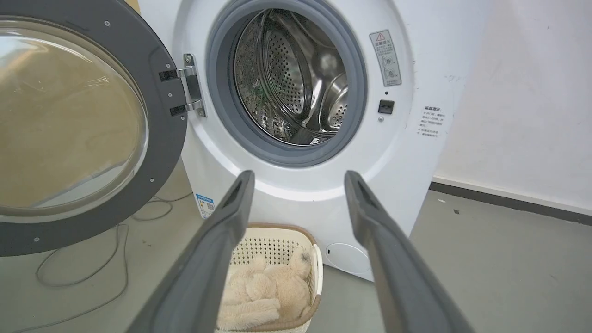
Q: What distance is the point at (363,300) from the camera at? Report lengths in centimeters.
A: It's 56.8 cm away.
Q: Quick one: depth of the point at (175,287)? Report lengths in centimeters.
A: About 5.6 cm.
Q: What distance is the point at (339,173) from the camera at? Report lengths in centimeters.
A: The depth is 47.0 cm.
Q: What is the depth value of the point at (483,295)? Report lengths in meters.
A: It's roughly 0.564 m from the lens.
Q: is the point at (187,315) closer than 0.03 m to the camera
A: No.
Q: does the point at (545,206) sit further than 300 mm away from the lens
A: Yes.
